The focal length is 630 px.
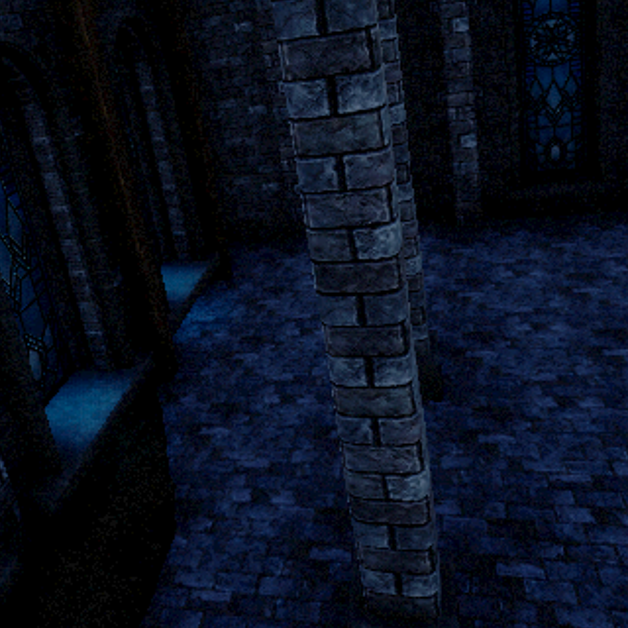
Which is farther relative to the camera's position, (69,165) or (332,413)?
(332,413)

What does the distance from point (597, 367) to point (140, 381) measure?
17.2 feet

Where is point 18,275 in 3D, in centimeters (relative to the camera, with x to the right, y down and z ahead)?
(-319, -42, 647)

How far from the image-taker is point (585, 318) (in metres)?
8.62

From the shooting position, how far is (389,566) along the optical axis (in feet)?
15.1

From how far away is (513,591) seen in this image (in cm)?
554

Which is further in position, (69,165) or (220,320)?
(220,320)

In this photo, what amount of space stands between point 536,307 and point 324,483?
410 centimetres

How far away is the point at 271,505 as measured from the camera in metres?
6.49

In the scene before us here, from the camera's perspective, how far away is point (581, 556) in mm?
5743

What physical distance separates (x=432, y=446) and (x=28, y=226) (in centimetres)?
488

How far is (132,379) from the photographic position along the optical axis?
7487 millimetres

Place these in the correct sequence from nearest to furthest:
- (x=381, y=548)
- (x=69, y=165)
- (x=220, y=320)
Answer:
(x=381, y=548) < (x=69, y=165) < (x=220, y=320)

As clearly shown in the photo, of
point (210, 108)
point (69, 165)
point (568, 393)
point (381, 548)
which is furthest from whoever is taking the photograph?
point (210, 108)

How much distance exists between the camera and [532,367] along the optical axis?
25.8 feet

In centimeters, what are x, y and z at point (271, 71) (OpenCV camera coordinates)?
(-75, -429, 1050)

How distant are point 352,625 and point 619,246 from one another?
7.64 meters

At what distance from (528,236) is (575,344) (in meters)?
3.22

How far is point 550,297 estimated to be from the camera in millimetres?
9172

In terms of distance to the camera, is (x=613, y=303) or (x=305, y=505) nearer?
(x=305, y=505)

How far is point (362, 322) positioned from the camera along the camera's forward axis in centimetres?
370

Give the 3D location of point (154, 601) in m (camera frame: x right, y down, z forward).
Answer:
(-1.39, 2.34, 5.72)

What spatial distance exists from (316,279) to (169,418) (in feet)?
15.5
